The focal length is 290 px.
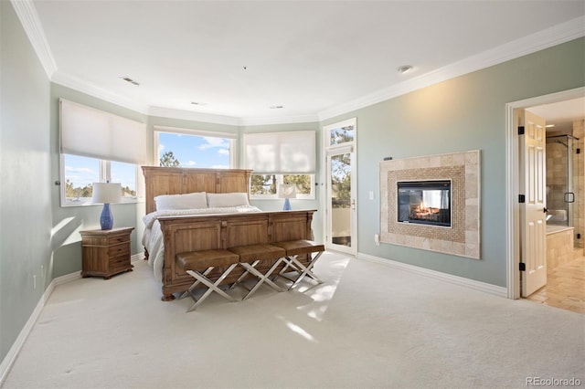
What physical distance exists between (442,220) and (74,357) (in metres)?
4.19

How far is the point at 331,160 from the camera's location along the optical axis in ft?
19.6

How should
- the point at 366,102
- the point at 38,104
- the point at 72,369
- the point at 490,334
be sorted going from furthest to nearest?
the point at 366,102 → the point at 38,104 → the point at 490,334 → the point at 72,369

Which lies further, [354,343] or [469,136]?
[469,136]

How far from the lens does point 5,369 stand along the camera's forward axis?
1957 millimetres

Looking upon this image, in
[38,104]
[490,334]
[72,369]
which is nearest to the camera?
[72,369]

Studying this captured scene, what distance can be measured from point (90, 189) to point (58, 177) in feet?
2.00

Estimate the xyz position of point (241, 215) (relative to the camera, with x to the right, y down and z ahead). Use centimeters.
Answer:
(-65, 26, 370)

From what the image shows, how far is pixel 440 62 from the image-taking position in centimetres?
370

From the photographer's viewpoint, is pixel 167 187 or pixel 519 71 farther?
pixel 167 187

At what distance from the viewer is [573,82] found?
9.32 ft

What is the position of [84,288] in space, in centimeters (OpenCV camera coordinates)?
(-267, 120, 371)

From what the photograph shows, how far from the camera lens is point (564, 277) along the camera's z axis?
160 inches

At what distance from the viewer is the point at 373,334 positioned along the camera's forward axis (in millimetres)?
2434

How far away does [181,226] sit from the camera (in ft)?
10.9

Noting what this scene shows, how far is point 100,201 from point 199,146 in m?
2.55

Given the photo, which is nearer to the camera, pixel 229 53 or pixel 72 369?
pixel 72 369

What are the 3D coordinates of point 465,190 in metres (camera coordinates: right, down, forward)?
(2.20, -0.05, 3.68)

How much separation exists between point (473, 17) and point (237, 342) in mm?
3605

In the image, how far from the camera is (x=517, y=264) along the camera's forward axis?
328 cm

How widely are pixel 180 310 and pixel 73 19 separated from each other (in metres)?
3.00

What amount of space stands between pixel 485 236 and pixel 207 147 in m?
5.30

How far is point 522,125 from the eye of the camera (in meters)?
3.29
